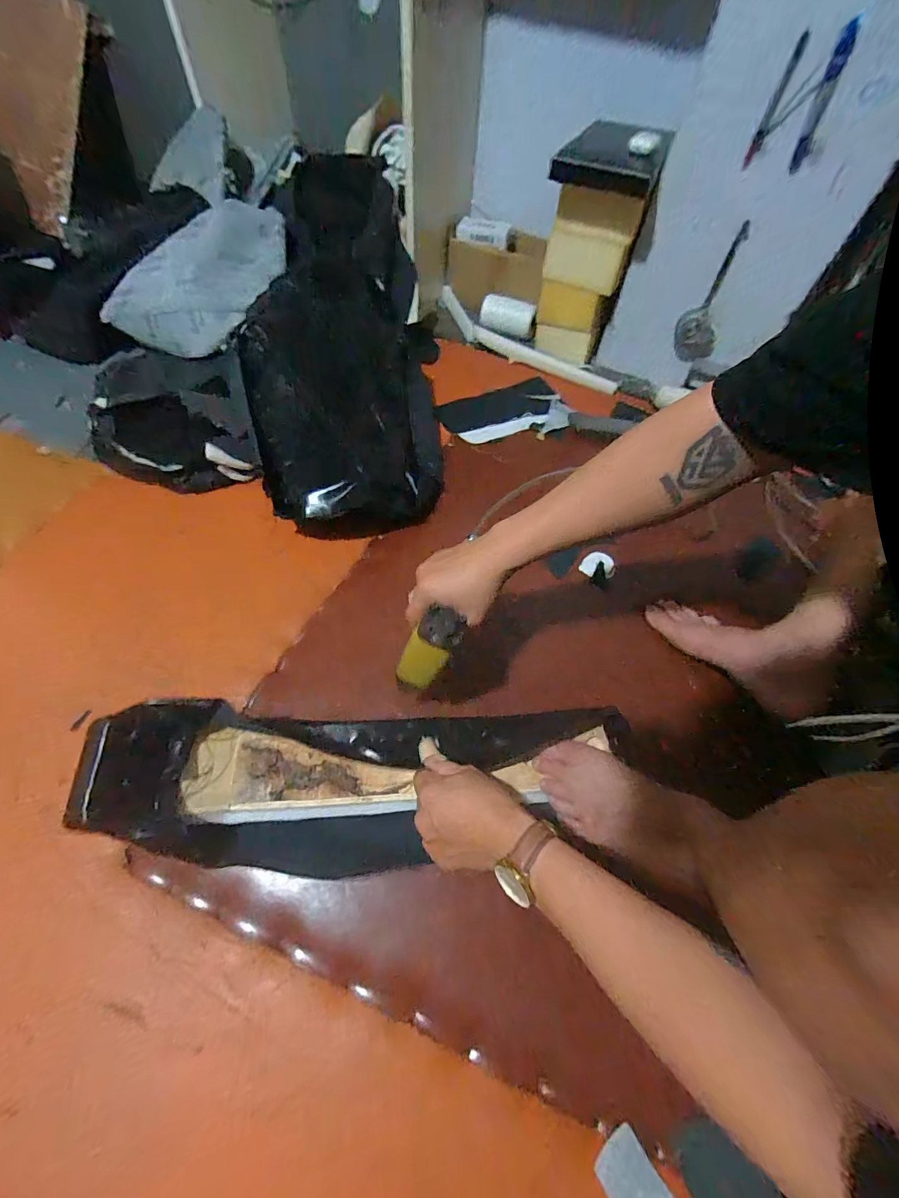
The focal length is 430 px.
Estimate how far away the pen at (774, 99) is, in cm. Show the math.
Opposite edges: (809, 29), (745, 168)
Physical size parallel to the image plane ≈ 24.3 cm
Size in pixels = √((809 - 745)² + (168 - 29)²) = 153 px
Depth = focal length · physical size / size in pixels = 430 · 24.3 / 153 = 68.3 cm
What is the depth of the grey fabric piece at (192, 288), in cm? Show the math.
Opposite edges: (254, 205), (144, 347)
Physical size parallel to the image plane ≈ 35.1 cm
Size in pixels = √((254 - 144)² + (347 - 205)²) = 180 px
Depth = focal length · physical size / size in pixels = 430 · 35.1 / 180 = 83.8 cm
